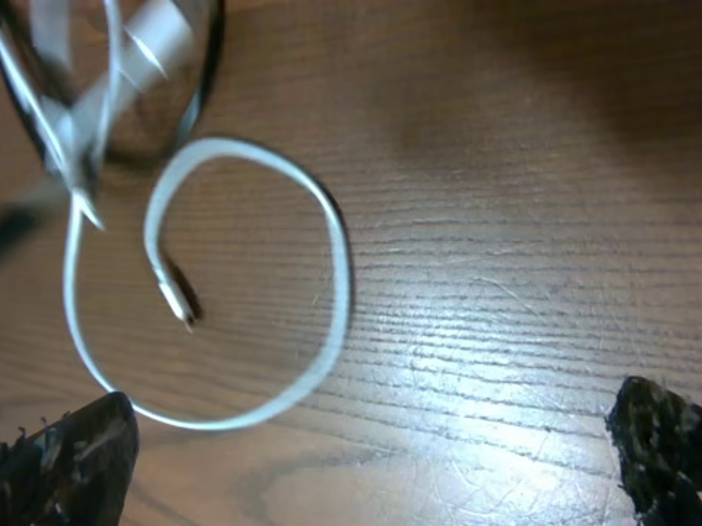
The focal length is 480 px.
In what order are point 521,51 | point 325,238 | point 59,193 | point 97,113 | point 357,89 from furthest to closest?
point 59,193, point 97,113, point 325,238, point 357,89, point 521,51

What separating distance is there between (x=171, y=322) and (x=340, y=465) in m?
0.10

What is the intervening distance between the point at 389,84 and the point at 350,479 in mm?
168

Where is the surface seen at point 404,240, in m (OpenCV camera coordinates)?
(0.020, -0.008, 0.175)

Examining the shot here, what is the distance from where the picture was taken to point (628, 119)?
0.454 ft

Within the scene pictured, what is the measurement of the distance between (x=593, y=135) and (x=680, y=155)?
0.98 inches

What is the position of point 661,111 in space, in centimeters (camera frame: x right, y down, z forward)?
(9.1, -4.4, 13.5)

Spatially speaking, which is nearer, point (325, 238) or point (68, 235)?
point (325, 238)

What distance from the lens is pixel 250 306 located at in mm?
209

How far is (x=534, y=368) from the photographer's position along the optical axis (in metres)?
0.17

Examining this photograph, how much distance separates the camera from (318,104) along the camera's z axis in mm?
174

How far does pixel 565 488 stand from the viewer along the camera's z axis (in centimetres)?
17.6

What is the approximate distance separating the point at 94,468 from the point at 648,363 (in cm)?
16.0

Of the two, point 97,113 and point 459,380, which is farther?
point 97,113

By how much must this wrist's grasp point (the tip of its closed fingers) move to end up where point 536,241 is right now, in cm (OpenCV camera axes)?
(6.0, -4.2, 6.3)

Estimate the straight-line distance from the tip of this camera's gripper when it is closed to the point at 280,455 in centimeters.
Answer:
14.7

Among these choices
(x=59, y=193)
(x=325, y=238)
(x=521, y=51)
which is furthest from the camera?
(x=59, y=193)

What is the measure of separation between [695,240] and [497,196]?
6.0 cm

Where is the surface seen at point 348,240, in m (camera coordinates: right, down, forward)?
(-0.001, -0.009, 0.184)

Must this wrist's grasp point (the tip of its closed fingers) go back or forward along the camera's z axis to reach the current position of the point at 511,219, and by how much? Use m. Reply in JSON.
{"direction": "forward", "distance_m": 0.064}

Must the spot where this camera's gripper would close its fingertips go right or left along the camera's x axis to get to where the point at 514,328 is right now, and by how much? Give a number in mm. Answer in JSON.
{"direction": "right", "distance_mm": 56}

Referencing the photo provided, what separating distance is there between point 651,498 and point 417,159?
0.12 meters

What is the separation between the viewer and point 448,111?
6.21 inches

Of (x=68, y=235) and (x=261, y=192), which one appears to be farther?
(x=68, y=235)

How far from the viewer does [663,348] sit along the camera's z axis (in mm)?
151

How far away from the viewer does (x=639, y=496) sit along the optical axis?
0.09 meters

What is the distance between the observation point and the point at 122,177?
0.716ft
